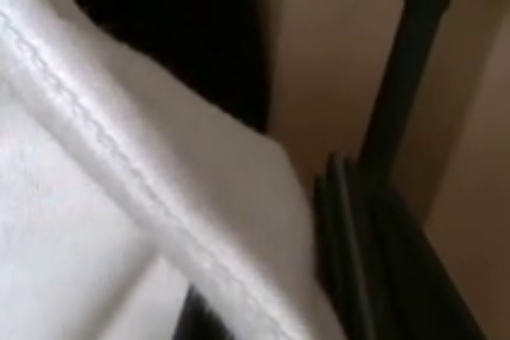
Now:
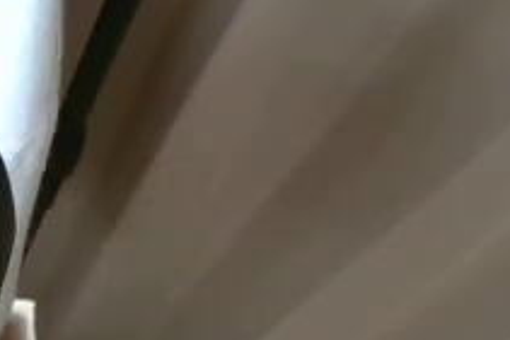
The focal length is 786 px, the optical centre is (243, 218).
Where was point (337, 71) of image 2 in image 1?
out of view
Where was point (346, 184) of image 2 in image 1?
out of view
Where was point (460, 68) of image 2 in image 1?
out of view
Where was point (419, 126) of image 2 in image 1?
out of view
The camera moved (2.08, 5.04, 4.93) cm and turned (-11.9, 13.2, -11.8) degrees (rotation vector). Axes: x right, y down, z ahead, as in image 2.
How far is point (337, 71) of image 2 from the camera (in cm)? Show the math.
Match in image 1: out of view, so can't triangulate
Depth by eye: about 69.3 cm
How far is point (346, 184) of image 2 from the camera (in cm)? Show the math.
Match in image 1: out of view, so can't triangulate
Depth by eye: about 75.9 cm
